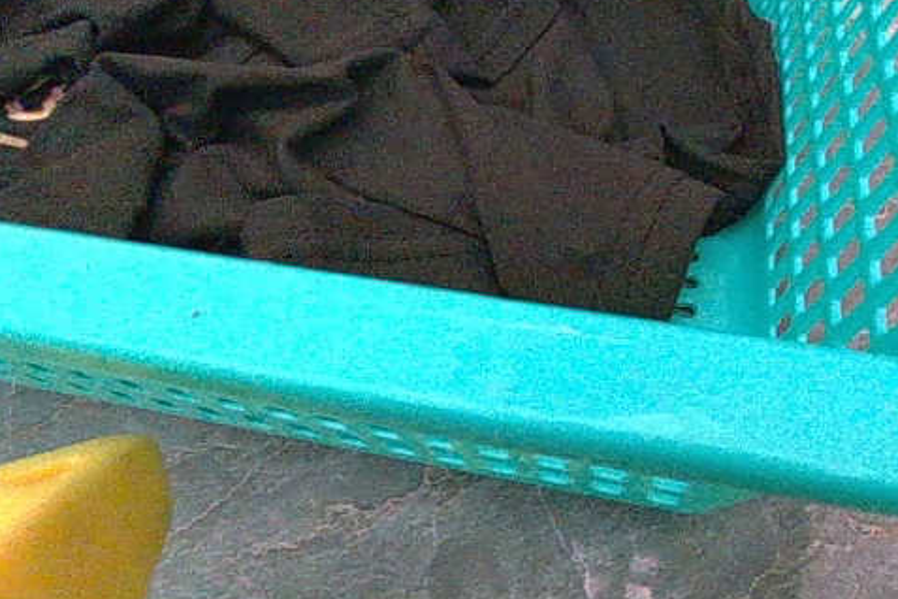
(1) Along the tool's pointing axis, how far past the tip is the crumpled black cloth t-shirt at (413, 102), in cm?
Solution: 12.5 centimeters.
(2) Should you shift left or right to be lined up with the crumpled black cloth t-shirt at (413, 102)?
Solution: Left.
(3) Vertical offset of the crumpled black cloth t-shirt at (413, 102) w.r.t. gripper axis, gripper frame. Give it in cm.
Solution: 0.6 centimeters up.
